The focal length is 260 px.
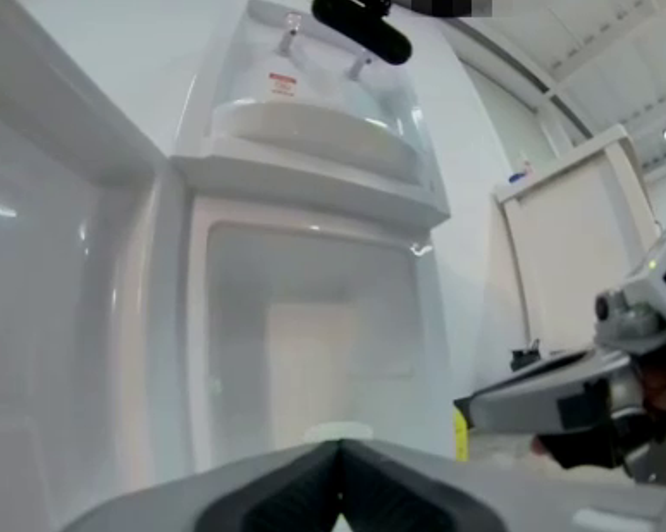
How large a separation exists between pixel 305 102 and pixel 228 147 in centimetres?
7.4

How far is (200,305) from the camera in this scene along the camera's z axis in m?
0.188

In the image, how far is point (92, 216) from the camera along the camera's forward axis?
132 mm

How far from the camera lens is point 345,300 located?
0.418 m

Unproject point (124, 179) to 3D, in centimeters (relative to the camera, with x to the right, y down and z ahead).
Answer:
(-14.1, -6.5, 15.0)

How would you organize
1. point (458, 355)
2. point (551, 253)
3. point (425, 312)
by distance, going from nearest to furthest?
point (425, 312)
point (458, 355)
point (551, 253)

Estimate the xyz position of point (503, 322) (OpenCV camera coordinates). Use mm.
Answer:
(494, 148, 664)

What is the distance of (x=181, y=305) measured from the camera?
0.177 m

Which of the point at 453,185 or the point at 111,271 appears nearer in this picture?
the point at 111,271

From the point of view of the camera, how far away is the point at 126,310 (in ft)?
0.429

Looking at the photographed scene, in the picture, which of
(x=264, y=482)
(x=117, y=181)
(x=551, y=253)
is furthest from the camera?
(x=551, y=253)

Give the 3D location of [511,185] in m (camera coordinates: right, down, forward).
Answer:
(0.581, -0.283, 0.765)

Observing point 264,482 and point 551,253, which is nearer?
point 264,482

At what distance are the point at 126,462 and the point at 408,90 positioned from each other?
20.60 inches

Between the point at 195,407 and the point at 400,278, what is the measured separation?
25.7cm

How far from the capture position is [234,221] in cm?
22.4

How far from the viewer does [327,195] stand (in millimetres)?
251

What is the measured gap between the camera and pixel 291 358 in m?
0.355

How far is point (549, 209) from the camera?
2.218 ft

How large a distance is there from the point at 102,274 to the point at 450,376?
0.337 m

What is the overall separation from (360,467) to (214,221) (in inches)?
8.33

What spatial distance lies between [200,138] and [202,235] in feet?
0.256

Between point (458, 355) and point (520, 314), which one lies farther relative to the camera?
point (520, 314)
